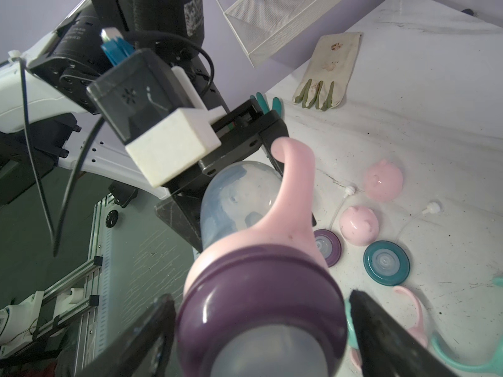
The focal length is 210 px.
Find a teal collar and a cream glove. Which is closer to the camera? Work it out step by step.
Teal collar: at (386, 262), depth ≈ 34.5 cm
Cream glove: at (330, 71), depth ≈ 58.5 cm
Depths: 34.5 < 58.5
Closer to the camera: teal collar
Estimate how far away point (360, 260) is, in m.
0.39
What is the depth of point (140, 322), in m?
0.08
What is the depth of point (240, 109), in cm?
16.0
